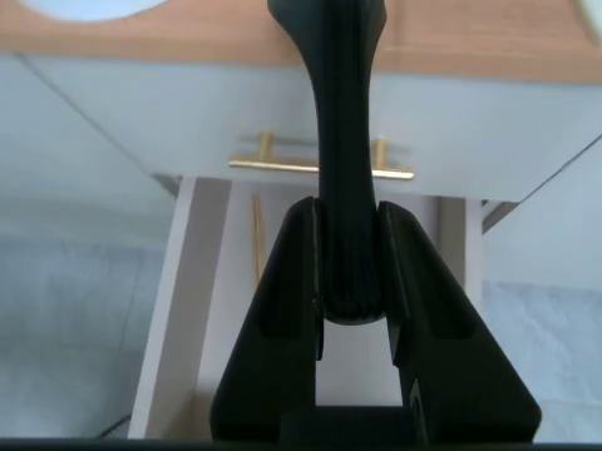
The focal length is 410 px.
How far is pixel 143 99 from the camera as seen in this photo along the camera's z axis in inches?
12.44

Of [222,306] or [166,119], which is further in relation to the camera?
[222,306]

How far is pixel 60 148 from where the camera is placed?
0.423m

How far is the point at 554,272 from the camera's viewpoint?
74.1cm

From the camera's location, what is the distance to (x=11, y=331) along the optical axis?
41.52 inches

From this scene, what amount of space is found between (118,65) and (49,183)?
32.8 centimetres

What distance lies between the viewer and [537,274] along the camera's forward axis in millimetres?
778

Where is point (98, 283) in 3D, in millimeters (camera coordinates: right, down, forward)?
(-513, 148, 1065)

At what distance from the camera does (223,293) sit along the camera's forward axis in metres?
0.603

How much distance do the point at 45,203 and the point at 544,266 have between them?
828 mm

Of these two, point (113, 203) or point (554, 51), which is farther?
point (113, 203)

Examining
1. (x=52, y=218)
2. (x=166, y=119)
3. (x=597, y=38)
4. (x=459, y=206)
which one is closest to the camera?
(x=597, y=38)

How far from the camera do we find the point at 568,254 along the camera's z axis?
631mm

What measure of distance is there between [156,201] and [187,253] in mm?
116

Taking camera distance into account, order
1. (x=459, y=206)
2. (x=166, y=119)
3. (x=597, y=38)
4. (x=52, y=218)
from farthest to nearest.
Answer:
(x=52, y=218), (x=459, y=206), (x=166, y=119), (x=597, y=38)

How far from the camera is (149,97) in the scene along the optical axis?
31.1 cm

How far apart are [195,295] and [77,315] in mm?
679

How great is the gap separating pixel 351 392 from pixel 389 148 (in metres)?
0.349

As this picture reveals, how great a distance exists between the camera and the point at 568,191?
0.417 m

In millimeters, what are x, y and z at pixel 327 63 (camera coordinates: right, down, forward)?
(10, -59, 148)

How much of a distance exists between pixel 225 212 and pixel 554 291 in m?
0.782

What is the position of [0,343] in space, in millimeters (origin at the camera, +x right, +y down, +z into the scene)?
(-745, 295, 1049)

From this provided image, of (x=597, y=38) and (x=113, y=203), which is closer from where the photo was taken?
(x=597, y=38)
